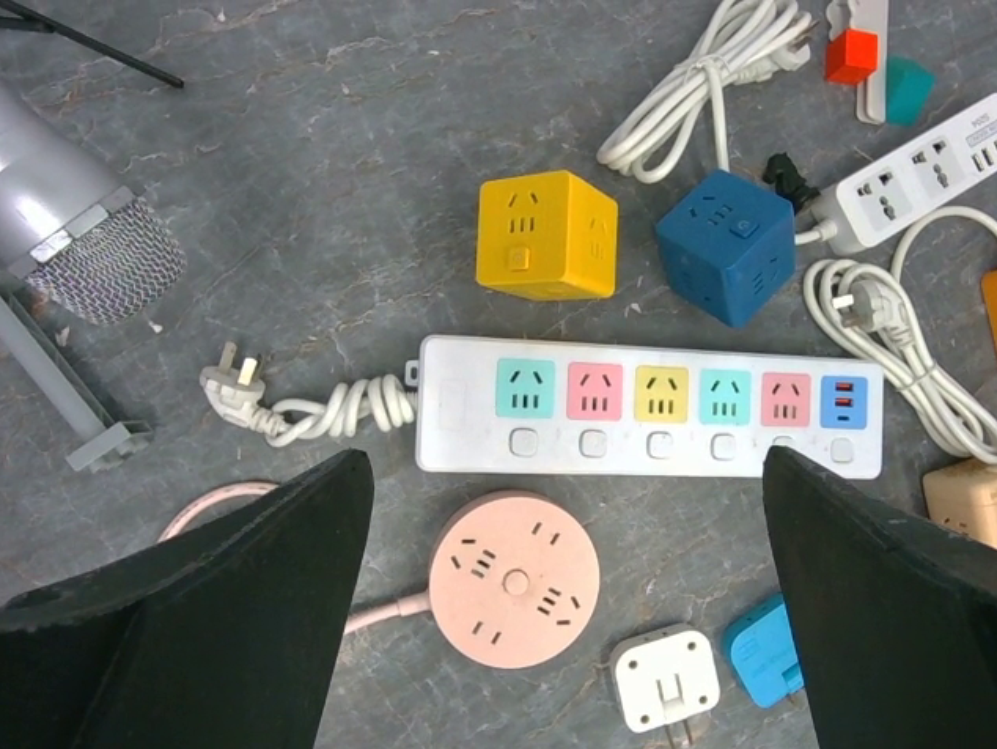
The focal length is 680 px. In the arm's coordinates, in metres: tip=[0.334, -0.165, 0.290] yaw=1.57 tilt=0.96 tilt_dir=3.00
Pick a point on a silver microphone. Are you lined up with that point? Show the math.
Silver microphone: at (38, 205)
Going straight down, the gripper lands at: (484, 441)
Offset right in the image ≈ -0.148 m
Offset up in the image ≈ 0.078 m
Image right, in the arm's axes = (cos(yaw), sin(yaw)) = (cos(1.57), sin(1.57)) = (0.001, 1.000)
Image up, in the arm's axes = (-sin(yaw), cos(yaw)) = (-1.000, 0.001)
Move = offset right · image right + offset up · image up = -0.148 · (0.001, 1.000) + 0.078 · (-1.000, 0.001) = (-0.078, -0.148) m
Goal = tip + move = (0.334, -0.165) + (-0.078, -0.148) = (0.256, -0.313) m
Length of the move = √((-0.078)² + (-0.148)²) = 0.167 m
Lined up (within 0.02 m)? 0.167 ≥ 0.02, so no
